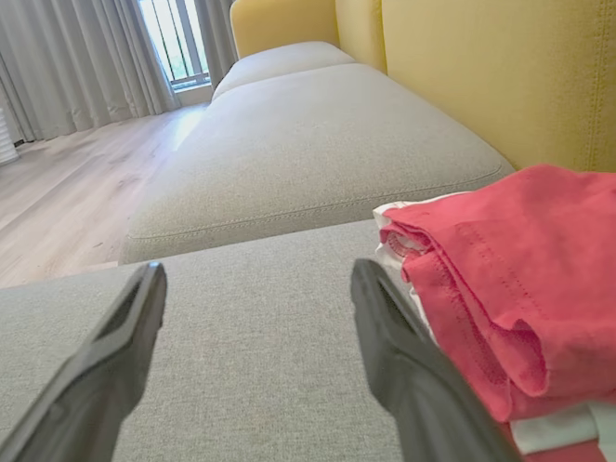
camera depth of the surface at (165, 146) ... 98.7 in
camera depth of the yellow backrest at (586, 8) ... 19.6 in
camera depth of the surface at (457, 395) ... 2.9 in
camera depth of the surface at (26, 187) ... 89.8 in
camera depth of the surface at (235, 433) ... 8.7 in
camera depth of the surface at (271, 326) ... 11.5 in
